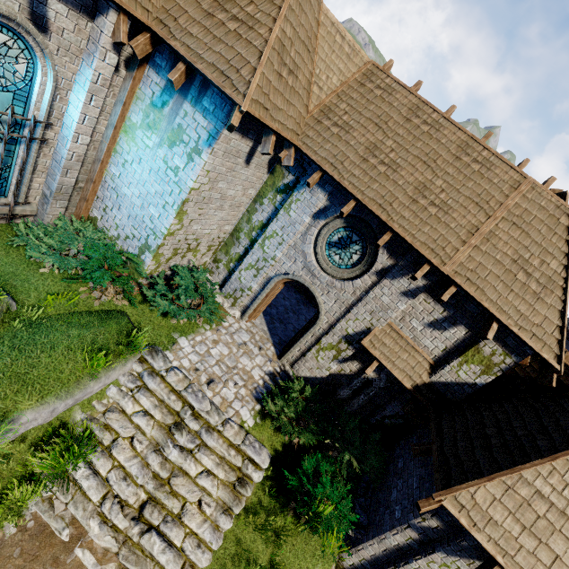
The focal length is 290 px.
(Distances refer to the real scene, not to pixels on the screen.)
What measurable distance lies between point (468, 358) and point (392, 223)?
13.9ft

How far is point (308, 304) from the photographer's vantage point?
1532cm

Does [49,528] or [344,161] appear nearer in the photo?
[49,528]

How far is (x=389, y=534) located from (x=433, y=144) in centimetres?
1015

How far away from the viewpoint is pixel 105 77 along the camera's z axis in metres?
6.41

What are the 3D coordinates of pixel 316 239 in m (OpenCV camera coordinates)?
(1.03, -1.46, 9.25)

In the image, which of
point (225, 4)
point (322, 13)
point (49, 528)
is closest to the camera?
point (49, 528)

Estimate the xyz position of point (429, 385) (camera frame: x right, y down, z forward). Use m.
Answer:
(4.20, 2.92, 8.31)

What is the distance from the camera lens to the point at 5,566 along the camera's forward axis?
515cm

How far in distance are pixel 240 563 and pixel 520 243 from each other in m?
10.5

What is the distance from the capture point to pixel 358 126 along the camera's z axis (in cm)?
844

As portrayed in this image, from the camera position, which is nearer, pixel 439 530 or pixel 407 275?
pixel 439 530

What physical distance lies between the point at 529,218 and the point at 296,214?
6.37 m

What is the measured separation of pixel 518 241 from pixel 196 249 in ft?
30.6

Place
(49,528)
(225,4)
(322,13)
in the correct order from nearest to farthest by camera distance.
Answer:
1. (49,528)
2. (225,4)
3. (322,13)

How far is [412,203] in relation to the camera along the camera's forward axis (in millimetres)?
7864

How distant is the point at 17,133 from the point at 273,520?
10794mm

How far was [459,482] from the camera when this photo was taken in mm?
5681

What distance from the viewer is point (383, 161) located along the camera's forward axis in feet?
26.9

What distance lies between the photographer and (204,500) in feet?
22.3

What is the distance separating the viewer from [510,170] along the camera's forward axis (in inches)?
315

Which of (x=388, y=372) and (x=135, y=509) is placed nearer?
(x=135, y=509)

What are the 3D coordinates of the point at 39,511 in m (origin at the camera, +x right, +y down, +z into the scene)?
(-4.88, 4.51, 5.73)
